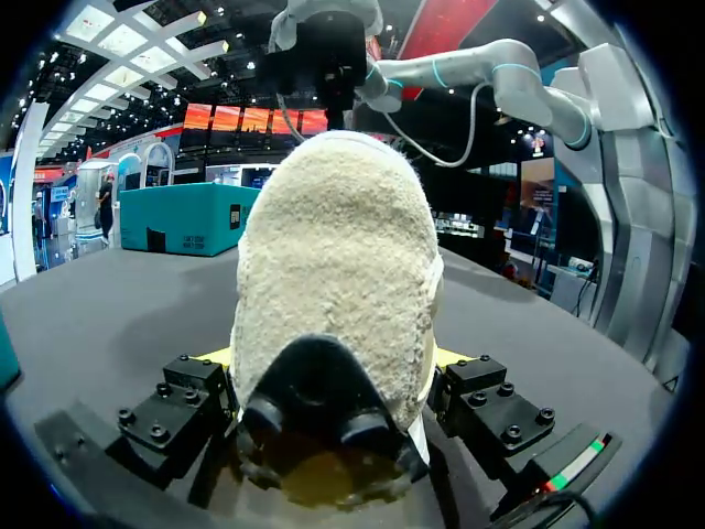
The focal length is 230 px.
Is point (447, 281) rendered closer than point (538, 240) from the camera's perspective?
Yes

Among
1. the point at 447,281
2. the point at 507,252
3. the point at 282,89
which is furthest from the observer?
the point at 507,252

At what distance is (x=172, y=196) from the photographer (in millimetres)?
352

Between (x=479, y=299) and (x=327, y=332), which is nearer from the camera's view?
(x=327, y=332)

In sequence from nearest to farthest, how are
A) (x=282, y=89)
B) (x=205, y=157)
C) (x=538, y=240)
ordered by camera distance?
(x=282, y=89) → (x=538, y=240) → (x=205, y=157)

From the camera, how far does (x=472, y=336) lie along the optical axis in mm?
193

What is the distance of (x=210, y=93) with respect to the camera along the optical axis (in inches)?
147.49

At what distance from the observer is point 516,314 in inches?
9.44

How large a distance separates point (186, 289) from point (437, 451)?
29.6cm

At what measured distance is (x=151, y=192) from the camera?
34.5cm

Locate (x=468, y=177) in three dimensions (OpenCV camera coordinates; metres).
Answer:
(1.527, -1.060, 2.457)

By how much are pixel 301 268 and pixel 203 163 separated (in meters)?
5.70

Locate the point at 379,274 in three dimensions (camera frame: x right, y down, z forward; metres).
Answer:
(0.010, 0.003, 0.066)

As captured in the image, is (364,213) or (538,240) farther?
(538,240)

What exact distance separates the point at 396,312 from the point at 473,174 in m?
3.07

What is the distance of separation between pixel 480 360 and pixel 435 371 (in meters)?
0.02

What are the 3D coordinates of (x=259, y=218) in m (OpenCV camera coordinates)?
(-0.028, -0.015, 0.073)

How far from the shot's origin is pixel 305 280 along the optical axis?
66mm

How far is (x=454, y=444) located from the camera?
8.3 cm

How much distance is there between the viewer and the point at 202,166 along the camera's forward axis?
421.4 centimetres

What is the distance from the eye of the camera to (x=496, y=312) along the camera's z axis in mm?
249

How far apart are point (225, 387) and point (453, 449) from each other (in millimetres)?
111

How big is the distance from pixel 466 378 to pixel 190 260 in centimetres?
43.3
